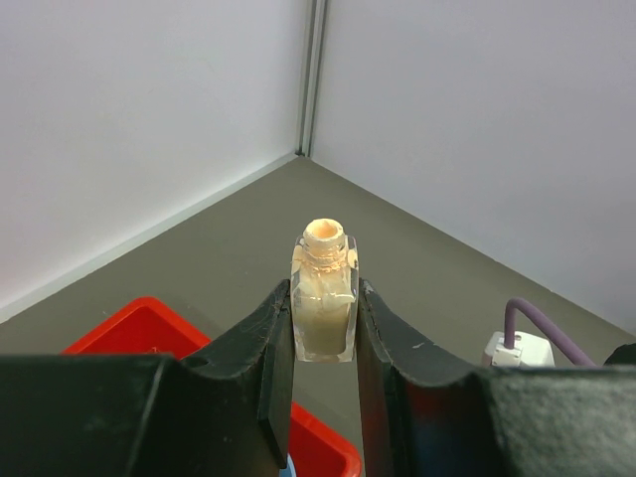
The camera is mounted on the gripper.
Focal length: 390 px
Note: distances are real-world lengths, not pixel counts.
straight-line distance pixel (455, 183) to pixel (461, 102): 13.8 cm
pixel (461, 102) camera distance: 60.5 cm
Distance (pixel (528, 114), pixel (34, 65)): 61.4 cm
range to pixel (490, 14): 52.6 cm
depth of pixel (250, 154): 74.0 cm
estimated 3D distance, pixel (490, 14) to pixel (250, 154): 45.0 cm
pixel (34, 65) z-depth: 39.3 cm
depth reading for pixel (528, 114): 55.6 cm
